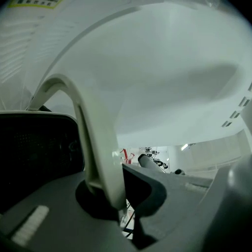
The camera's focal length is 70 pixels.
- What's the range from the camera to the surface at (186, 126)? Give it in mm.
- 456 mm
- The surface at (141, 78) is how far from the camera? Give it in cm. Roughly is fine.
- 23 cm
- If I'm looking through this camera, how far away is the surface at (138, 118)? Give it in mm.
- 428 mm
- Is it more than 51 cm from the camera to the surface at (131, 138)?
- yes
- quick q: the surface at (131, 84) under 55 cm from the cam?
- yes
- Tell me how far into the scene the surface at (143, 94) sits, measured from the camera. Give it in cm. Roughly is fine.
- 29 cm
